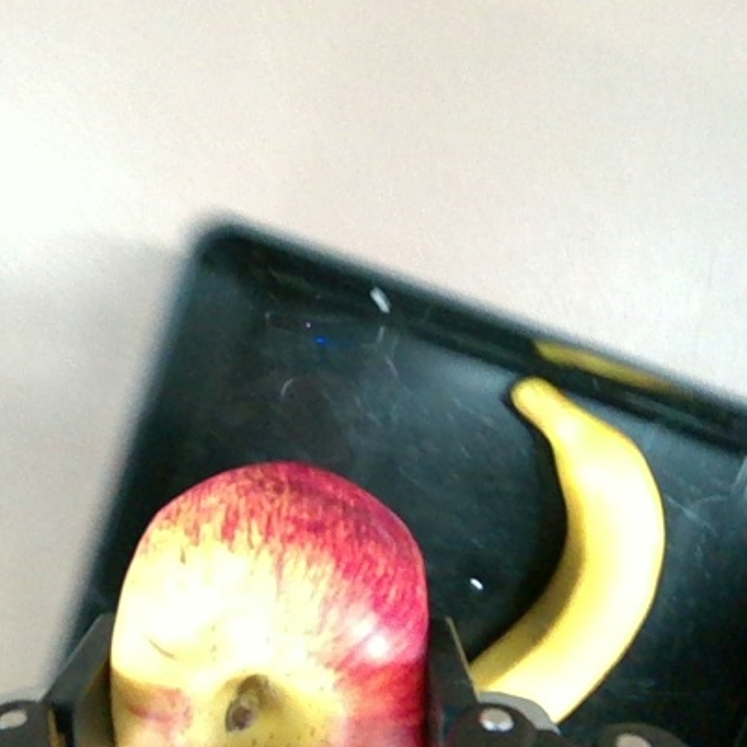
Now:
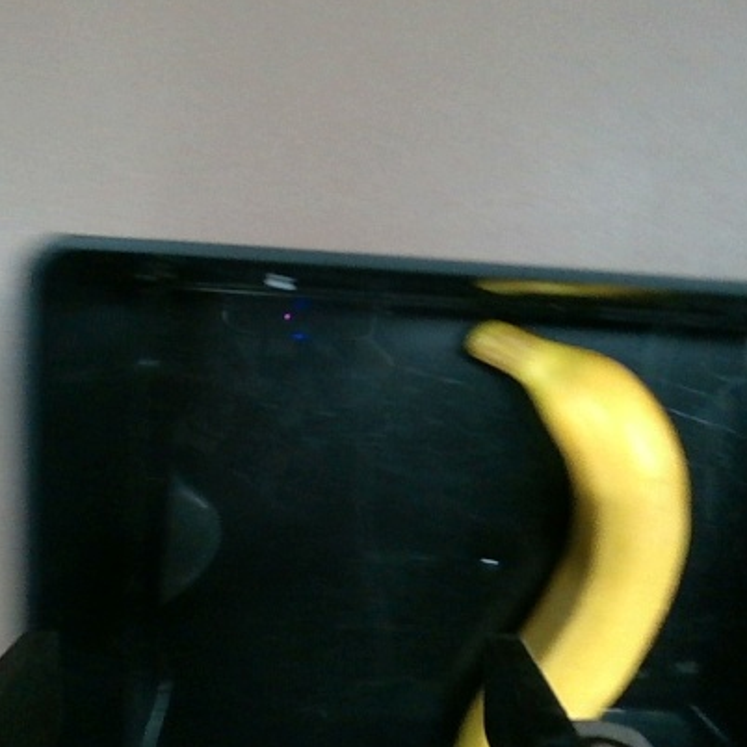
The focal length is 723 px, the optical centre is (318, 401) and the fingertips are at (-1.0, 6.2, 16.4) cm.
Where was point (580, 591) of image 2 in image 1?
[549, 625]
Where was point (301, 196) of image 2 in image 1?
[406, 230]
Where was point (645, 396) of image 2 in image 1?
[647, 479]
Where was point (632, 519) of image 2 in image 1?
[608, 576]
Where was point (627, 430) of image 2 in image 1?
[624, 502]
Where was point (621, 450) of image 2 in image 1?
[615, 517]
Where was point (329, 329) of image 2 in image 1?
[401, 349]
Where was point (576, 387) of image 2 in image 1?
[593, 454]
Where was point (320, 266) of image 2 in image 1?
[417, 298]
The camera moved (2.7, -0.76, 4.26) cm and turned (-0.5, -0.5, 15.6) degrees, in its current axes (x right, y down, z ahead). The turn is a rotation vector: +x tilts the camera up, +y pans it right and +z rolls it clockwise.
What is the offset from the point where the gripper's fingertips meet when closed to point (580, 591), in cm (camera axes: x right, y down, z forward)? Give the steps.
Match in image 1: (549, 625)
Lens distortion: small
Corrected for the turn = (549, 625) rotated by (0.5, 0.5, -15.6) degrees = (606, 548)
Disparity in y = 548 - 591 = -43 px
Pixels from centre = 548 - 401 = 147 px
Depth = (focal length × move down - pixels from centre × move ahead) / disparity = (723 × (-0.76) - 147 × 4.26) / (-43) = (-549.48 - 626.22) / (-43) = -1175.7 / (-43) = 27.3 cm
Right of the camera = (x - centre x) × depth / focal length = (580 - 318) × 27.3 / 723 = 9.9 cm
Down from the camera = (y - centre y) × depth / focal length = (591 - 401) × 27.3 / 723 = 7.2 cm
From the fingertips = (right, down, depth) - fingertips = (9.9, 7.2, 27.3) - (-1.0, 6.2, 16.4) = (10.9, 1.0, 10.9) cm
Between the fingers? no
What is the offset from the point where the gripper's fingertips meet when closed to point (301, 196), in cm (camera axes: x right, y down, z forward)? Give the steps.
Match in image 1: (406, 230)
Lens distortion: small
Corrected for the turn = (406, 230) rotated by (0.5, 0.5, -15.6) degrees = (362, 205)
Disparity in x = 362 - 301 = 61 px
Pixels from centre = 362 - 318 = 44 px
Depth = (focal length × move right - pixels from centre × move ahead) / disparity = (723 × 2.7 - 44 × 4.26) / 61 = (1952.1 - 187.44) / 61 = 1764.66 / 61 = 28.9 cm
Right of the camera = (x - centre x) × depth / focal length = (301 - 318) × 28.9 / 723 = -0.7 cm
Down from the camera = (y - centre y) × depth / focal length = (196 - 401) × 28.9 / 723 = -8.2 cm
From the fingertips = (right, down, depth) - fingertips = (-0.7, -8.2, 28.9) - (-1.0, 6.2, 16.4) = (0.3, -14.4, 12.5) cm
Between the fingers? no
